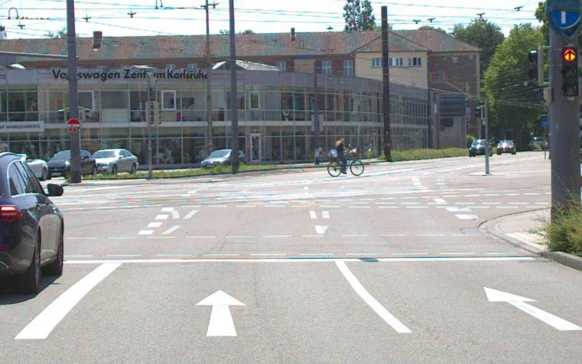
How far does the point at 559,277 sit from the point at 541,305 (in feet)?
13.2

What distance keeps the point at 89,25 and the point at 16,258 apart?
5864 cm

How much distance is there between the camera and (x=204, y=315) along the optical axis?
1628cm

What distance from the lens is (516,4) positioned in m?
28.5

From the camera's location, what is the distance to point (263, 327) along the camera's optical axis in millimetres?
15339

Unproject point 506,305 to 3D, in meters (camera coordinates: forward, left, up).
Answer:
(17.62, -2.15, -1.22)

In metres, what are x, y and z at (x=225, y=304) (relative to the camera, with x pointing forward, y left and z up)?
(17.56, 0.65, -1.21)

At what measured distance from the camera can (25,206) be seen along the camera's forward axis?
17872mm

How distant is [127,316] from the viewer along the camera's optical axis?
16.2m

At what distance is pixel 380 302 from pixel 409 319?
6.15 ft

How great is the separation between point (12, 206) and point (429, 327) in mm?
4716

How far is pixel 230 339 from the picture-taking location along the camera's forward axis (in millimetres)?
14322

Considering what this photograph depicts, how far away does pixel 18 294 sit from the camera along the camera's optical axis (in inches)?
733

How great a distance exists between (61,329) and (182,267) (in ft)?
26.8

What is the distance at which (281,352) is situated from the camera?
13298 millimetres

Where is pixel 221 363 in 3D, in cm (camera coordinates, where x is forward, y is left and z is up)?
(1267, 50, -129)

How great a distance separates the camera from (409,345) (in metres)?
13.9
